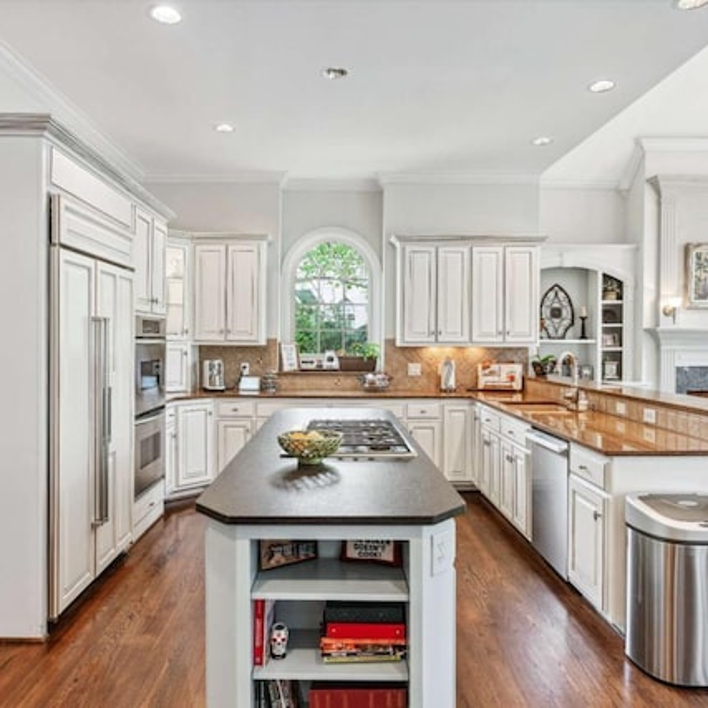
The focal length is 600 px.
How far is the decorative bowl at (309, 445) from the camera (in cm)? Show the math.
Opposite edges: (277, 441), (341, 441)
True span ≈ 26.0 cm
Apparent span = 341 - 277 = 64 px
Distance = focal length · true span / apparent span = 600 · 26.0 / 64 = 243.8 cm
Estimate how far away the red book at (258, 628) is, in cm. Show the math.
Opposite edges: (259, 599), (259, 665)
True span ≈ 20.4 cm
Apparent span = 665 - 599 = 66 px
Distance = focal length · true span / apparent span = 600 · 20.4 / 66 = 185.5 cm
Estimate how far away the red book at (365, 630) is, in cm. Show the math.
Opposite edges: (324, 630), (406, 632)
True span ≈ 25.8 cm
Apparent span = √((406 - 324)² + (632 - 630)²) = 82 px
Distance = focal length · true span / apparent span = 600 · 25.8 / 82 = 188.8 cm
